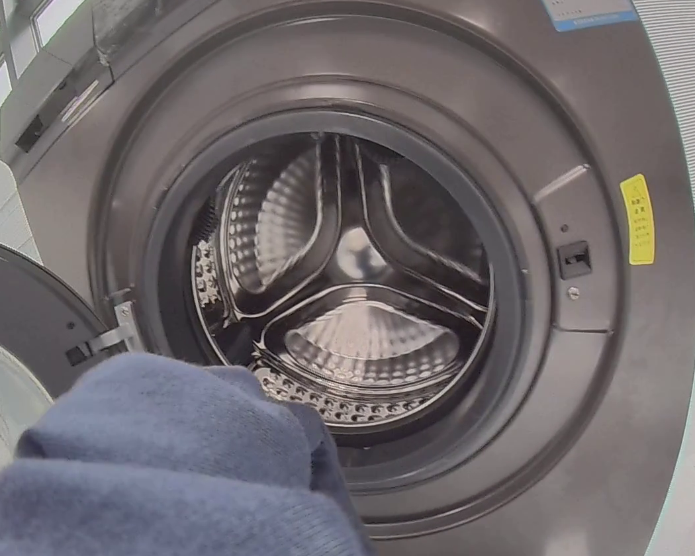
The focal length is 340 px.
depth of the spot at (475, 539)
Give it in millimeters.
268mm.
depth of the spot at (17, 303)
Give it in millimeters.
210mm.
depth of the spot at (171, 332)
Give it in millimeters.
298mm.
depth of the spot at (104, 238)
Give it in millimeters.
279mm.
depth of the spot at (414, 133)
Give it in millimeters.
212mm.
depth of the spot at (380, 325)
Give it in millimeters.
558mm.
